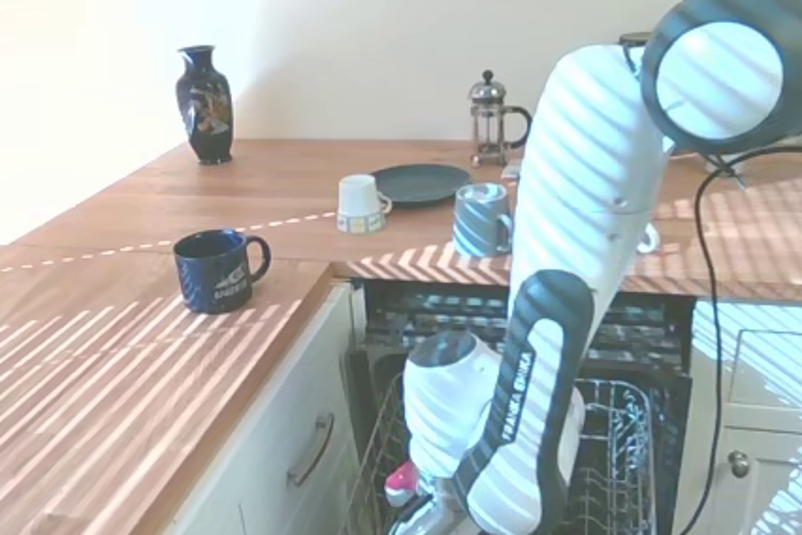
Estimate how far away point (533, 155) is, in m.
0.61
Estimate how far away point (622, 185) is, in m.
0.57
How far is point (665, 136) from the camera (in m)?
0.56
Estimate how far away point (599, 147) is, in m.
0.56
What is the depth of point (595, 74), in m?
0.56
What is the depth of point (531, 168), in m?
0.61
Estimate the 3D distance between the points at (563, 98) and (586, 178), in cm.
6.3
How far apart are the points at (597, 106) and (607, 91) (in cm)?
1.3
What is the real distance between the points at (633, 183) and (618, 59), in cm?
9.4
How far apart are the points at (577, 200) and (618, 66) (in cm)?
10.4
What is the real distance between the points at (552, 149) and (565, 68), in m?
0.06
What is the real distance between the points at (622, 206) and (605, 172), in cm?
3.3
